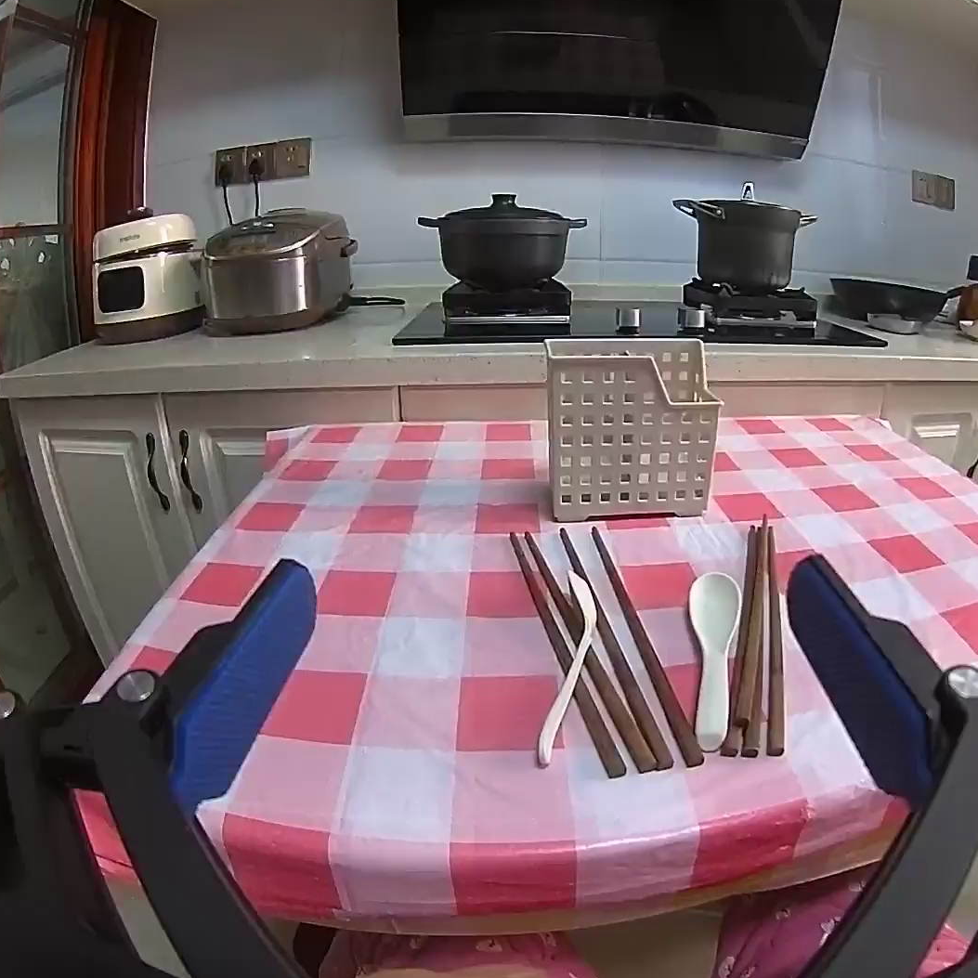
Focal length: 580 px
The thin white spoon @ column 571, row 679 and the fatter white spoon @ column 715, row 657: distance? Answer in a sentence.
The direct distance between the thin white spoon @ column 571, row 679 and the fatter white spoon @ column 715, row 657 works out to 8.5 centimetres.

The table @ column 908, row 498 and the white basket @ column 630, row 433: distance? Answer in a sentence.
The direct distance between the table @ column 908, row 498 and the white basket @ column 630, row 433 works out to 32.7 centimetres.

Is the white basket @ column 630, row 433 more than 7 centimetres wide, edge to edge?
yes

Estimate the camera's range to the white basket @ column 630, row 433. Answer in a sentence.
The estimated depth of the white basket @ column 630, row 433 from the camera is 47.9 centimetres.

